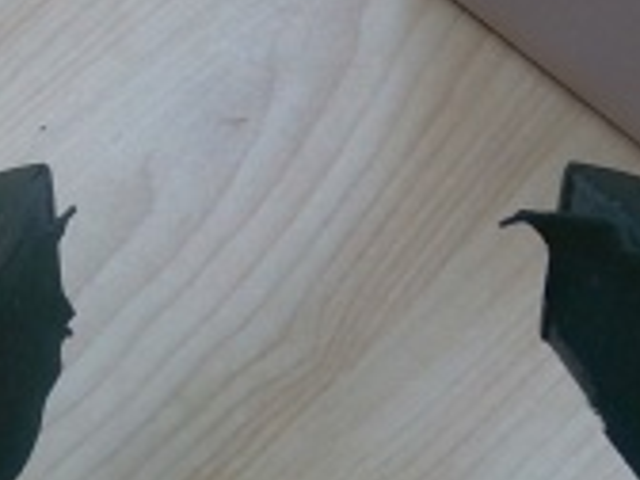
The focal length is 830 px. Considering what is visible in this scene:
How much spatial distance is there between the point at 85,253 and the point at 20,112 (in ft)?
0.166

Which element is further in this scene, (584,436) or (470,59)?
(470,59)

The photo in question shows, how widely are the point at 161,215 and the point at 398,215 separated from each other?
67 millimetres

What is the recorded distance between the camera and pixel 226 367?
0.222 m

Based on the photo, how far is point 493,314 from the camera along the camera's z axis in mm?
230

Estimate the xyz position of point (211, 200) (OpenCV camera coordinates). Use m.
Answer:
(-0.032, -0.012, 0.238)

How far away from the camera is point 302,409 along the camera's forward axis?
8.64 inches

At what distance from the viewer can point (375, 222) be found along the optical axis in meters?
0.237

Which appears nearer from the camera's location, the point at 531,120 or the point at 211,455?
the point at 211,455

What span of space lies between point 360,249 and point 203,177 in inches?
1.97

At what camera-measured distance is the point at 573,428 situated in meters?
0.221

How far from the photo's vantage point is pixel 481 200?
0.789 feet

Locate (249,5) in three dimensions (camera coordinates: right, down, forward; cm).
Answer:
(-2.3, -7.4, 26.0)

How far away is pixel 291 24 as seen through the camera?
25.8 cm

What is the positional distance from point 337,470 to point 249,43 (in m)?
0.129

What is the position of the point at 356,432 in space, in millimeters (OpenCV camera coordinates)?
(9, 50, 218)

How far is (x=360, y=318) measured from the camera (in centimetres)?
22.8

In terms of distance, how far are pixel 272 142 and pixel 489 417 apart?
0.321ft

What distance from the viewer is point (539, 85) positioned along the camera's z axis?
254 mm

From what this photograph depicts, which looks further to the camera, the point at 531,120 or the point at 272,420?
the point at 531,120

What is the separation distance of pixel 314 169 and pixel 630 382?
0.156 m
